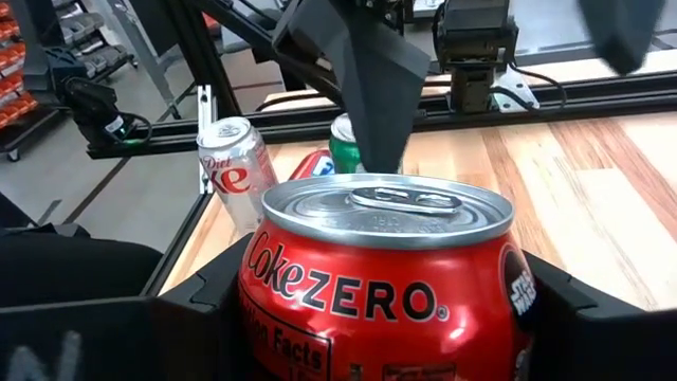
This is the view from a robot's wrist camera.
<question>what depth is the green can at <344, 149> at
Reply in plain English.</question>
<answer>The z-distance from the camera to the green can at <344, 149> is 0.30 meters.</answer>
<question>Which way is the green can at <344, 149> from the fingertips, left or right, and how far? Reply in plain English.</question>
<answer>The horizontal offset in the image from the tool tip to the green can at <344, 149> is 0.01 meters left.</answer>
